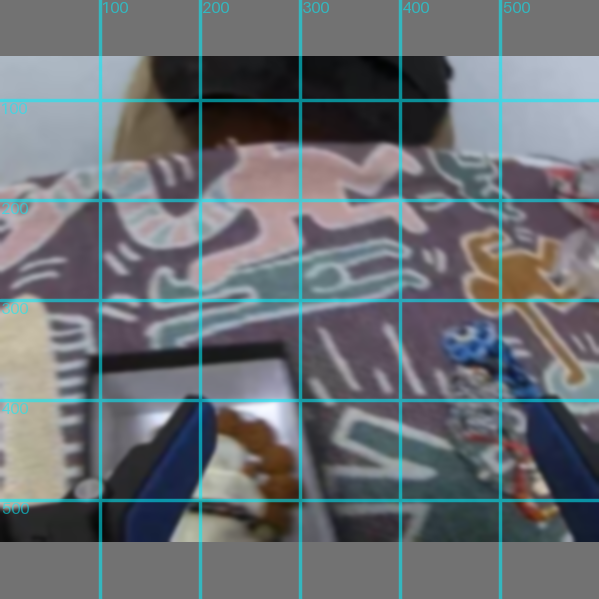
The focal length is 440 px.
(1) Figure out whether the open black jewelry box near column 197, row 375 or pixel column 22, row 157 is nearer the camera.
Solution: the open black jewelry box near column 197, row 375
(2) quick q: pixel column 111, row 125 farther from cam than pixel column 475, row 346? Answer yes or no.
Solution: yes
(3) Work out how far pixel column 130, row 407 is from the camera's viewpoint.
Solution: 9.2 inches
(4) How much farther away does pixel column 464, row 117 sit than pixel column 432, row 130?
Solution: 23.1 inches
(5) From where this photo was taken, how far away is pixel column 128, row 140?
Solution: 21.2 inches
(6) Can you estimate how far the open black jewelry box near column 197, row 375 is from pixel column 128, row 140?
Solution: 17.6 inches
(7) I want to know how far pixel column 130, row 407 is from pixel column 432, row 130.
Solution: 22.4 inches
